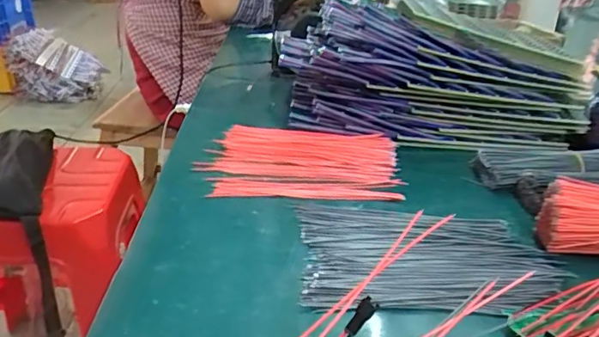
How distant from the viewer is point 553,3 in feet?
3.482

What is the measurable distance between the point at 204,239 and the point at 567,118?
0.415 m

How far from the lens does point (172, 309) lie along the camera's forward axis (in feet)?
1.104

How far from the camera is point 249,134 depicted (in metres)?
0.573

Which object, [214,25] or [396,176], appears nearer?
[396,176]

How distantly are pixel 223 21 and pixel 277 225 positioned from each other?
78.3 centimetres

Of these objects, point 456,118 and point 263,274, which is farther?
point 456,118

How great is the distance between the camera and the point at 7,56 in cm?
236.8

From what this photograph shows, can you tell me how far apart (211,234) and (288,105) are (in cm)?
27.1

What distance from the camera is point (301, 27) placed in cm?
74.9

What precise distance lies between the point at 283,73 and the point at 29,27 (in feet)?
7.531

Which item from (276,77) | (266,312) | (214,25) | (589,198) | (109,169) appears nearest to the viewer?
(266,312)

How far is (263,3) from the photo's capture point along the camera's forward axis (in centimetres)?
105.1

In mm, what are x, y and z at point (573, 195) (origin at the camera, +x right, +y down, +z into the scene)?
(226, 22, 427)

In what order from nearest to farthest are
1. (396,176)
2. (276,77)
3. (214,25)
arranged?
(396,176)
(276,77)
(214,25)

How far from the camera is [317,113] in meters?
0.609

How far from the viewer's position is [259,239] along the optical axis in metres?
0.415

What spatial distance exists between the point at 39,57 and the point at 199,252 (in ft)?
7.625

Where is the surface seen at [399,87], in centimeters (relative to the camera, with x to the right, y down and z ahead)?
(10.9, -8.9, 56.5)

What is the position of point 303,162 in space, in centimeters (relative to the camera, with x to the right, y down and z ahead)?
(0.4, -0.7, 53.4)

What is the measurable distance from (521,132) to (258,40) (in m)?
0.599

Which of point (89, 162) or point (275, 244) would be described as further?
point (89, 162)

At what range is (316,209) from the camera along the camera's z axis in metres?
0.457
